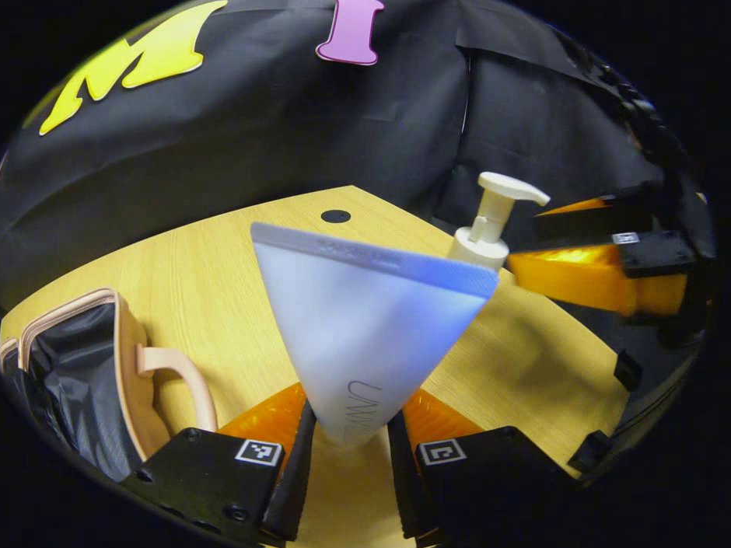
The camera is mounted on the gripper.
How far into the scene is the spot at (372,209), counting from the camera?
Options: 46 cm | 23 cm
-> 46 cm
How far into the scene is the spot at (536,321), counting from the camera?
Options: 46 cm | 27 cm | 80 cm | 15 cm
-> 27 cm
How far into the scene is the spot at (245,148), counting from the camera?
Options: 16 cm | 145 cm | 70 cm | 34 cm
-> 34 cm
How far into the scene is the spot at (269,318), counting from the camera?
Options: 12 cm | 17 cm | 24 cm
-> 24 cm
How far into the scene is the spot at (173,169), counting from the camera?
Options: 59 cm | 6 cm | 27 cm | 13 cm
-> 27 cm
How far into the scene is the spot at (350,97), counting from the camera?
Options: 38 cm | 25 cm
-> 38 cm
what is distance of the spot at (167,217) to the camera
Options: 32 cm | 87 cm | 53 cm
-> 32 cm
